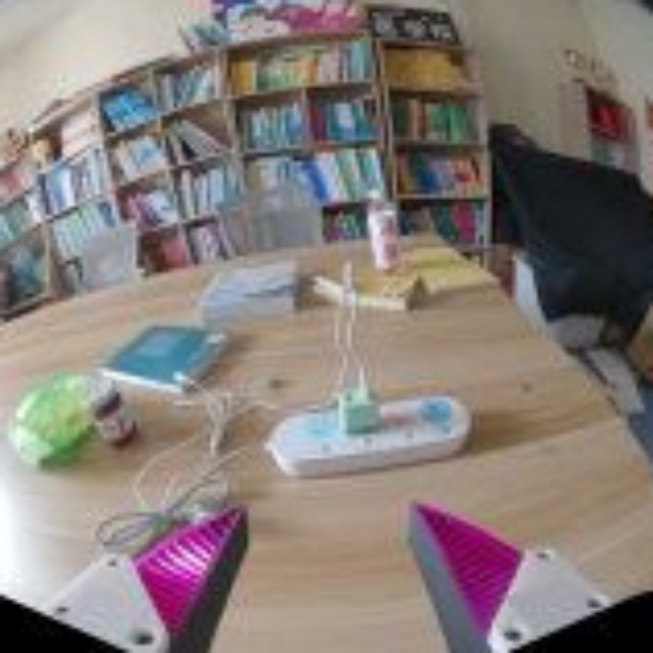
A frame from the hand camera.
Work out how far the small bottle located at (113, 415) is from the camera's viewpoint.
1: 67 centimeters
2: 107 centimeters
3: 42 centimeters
3
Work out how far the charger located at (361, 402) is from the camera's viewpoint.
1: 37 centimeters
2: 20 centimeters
1
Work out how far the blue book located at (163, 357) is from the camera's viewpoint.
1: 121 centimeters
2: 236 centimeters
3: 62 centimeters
3
